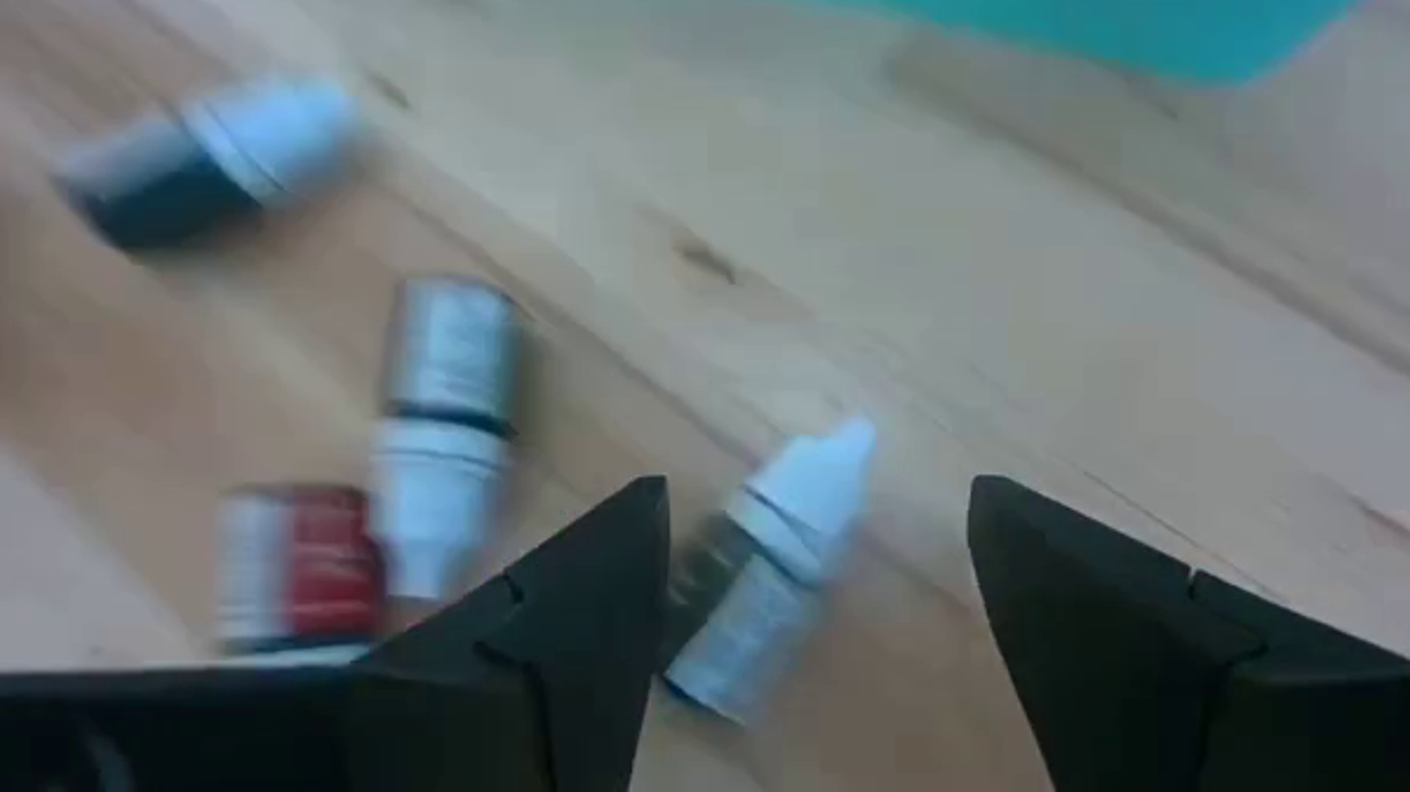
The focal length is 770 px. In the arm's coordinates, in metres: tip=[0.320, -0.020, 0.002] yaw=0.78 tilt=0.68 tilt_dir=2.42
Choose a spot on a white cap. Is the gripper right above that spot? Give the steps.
White cap: pixel (800, 501)
Going straight down, the gripper lands at: (820, 507)
Offset right in the picture ≈ -0.003 m
Offset up in the picture ≈ 0.001 m
Picture right, in the arm's axes = (cos(yaw), sin(yaw)) = (cos(0.78), sin(0.78)) = (0.711, 0.703)
Picture up, in the arm's axes = (-sin(yaw), cos(yaw)) = (-0.703, 0.711)
Move = offset right × picture right + offset up × picture up = -0.003 × (0.711, 0.703) + 0.001 × (-0.703, 0.711) = (-0.003, -0.001) m
Goal = tip + move = (0.320, -0.020) + (-0.003, -0.001) = (0.317, -0.021) m
Length of the move = √((-0.003)² + (-0.001)²) = 0.003 m
Lined up (within 0.02 m)? 0.003 < 0.02, so yes
